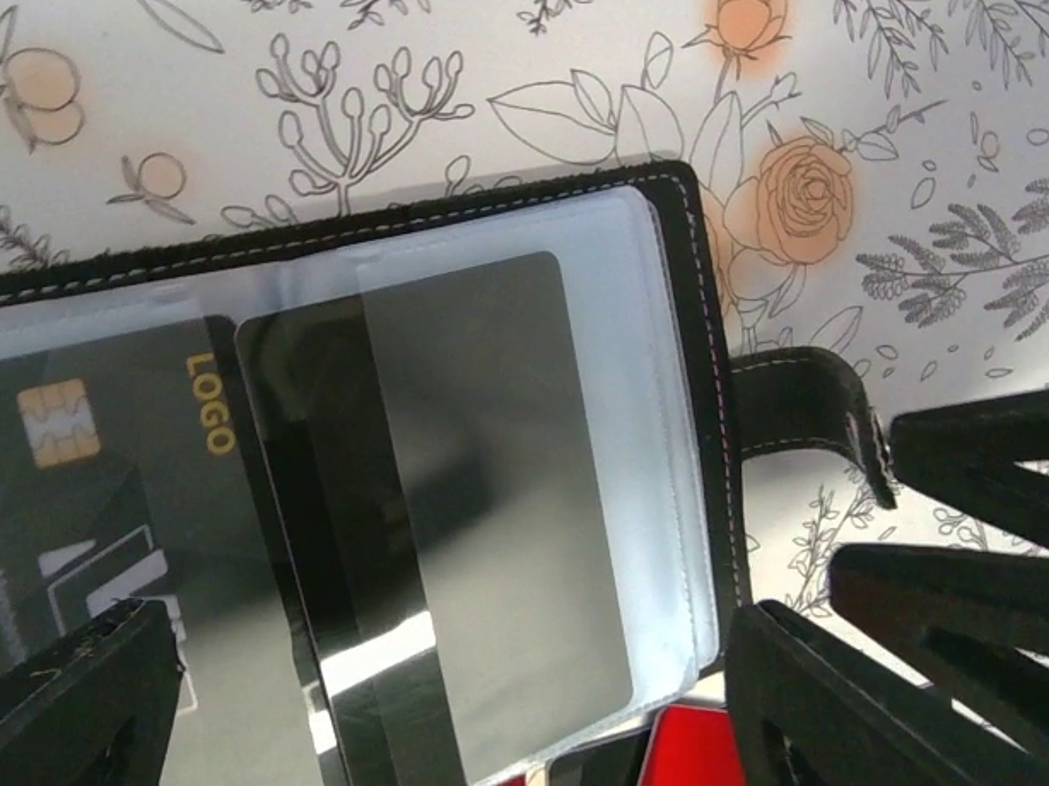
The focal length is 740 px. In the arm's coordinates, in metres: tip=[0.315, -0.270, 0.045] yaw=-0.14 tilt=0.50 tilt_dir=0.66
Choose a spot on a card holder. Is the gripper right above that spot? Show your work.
Card holder: pixel (404, 474)
Spot straight below the gripper: (400, 578)
Offset right in the picture ≈ 0.001 m
Offset up in the picture ≈ 0.017 m
Picture right, in the arm's axes = (cos(yaw), sin(yaw)) = (cos(-0.14), sin(-0.14)) = (0.990, -0.140)
Picture up, in the arm's axes = (-sin(yaw), cos(yaw)) = (0.140, 0.990)
Move = offset right · picture right + offset up · picture up = 0.001 · (0.990, -0.140) + 0.017 · (0.140, 0.990) = (0.003, 0.017) m
Goal = tip + move = (0.315, -0.270) + (0.003, 0.017) = (0.318, -0.253) m
Distance to move = √(0.003² + 0.017²) = 0.017 m
Lined up (within 0.02 m)? 0.017 < 0.02, so yes
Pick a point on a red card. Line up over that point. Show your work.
Red card: pixel (691, 752)
Spot straight below the gripper: (400, 578)
Offset right in the picture ≈ 0.067 m
Offset up in the picture ≈ -0.051 m
Picture right, in the arm's axes = (cos(yaw), sin(yaw)) = (cos(-0.14), sin(-0.14)) = (0.990, -0.140)
Picture up, in the arm's axes = (-sin(yaw), cos(yaw)) = (0.140, 0.990)
Move = offset right · picture right + offset up · picture up = 0.067 · (0.990, -0.140) + (-0.051) · (0.140, 0.990) = (0.059, -0.060) m
Goal = tip + move = (0.315, -0.270) + (0.059, -0.060) = (0.374, -0.330) m
Distance to move = √(0.059² + (-0.060)²) = 0.084 m
Lined up already (within 0.02 m)? 0.084 ≥ 0.02, so no
